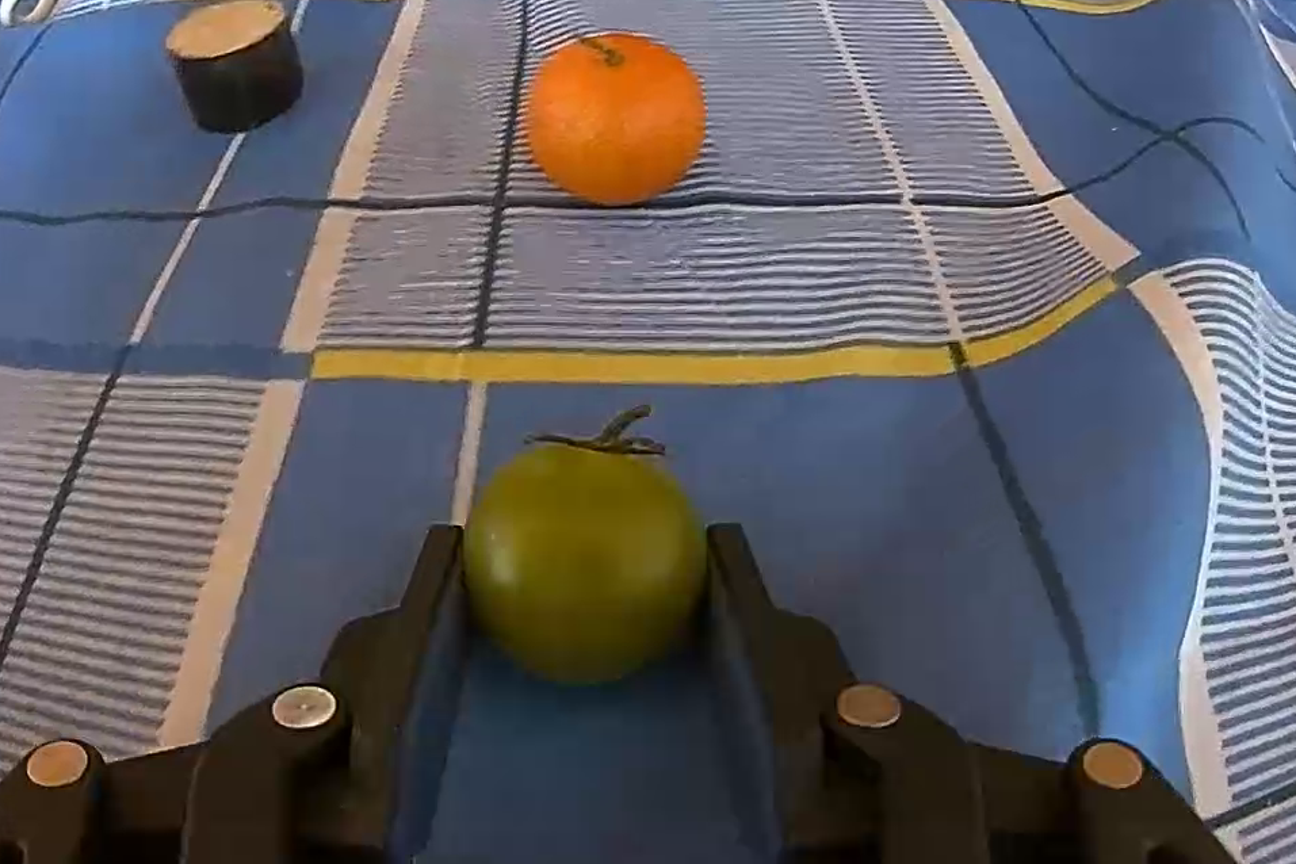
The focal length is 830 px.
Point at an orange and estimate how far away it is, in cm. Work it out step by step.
Pixel: (611, 104)
Edge pixels: (524, 119), (704, 119)
Apparent size = 704 − 524 = 180 px
Real size ≈ 3.9 cm
Distance from the camera = focal length × real size / apparent size = 830 × 3.9 / 180 = 18.0 cm
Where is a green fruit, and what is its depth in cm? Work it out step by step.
Pixel: (581, 539)
Edge pixels: (531, 447), (634, 668)
Apparent size = √((634 − 531)² + (668 − 447)²) = 244 px
Real size ≈ 3.3 cm
Distance from the camera = focal length × real size / apparent size = 830 × 3.3 / 244 = 11.2 cm
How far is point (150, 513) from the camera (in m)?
0.136
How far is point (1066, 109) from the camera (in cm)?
20.9
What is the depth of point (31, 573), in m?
0.126
